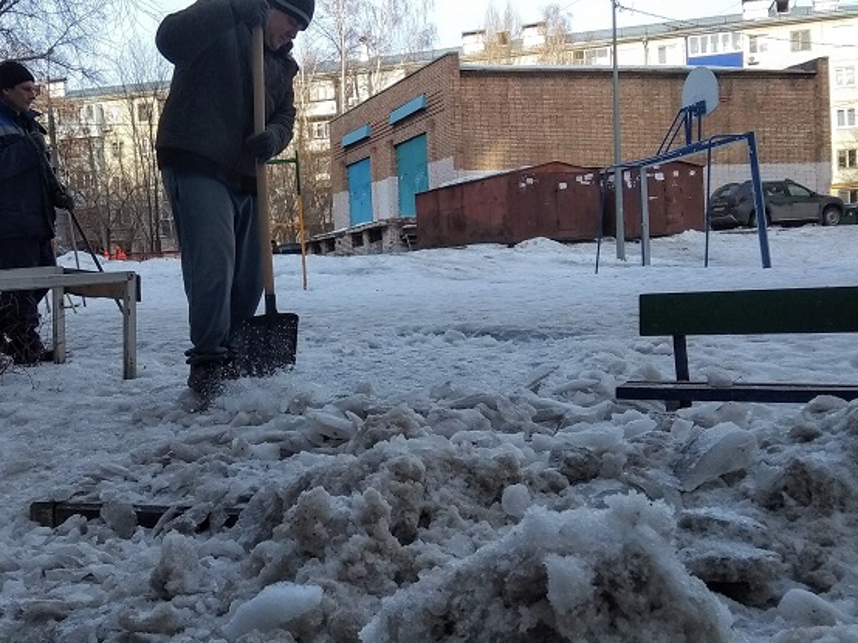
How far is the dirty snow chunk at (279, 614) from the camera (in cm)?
186.5
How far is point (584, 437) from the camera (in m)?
2.639
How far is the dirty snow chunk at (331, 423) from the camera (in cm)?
312.9
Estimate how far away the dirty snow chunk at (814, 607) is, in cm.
173.0
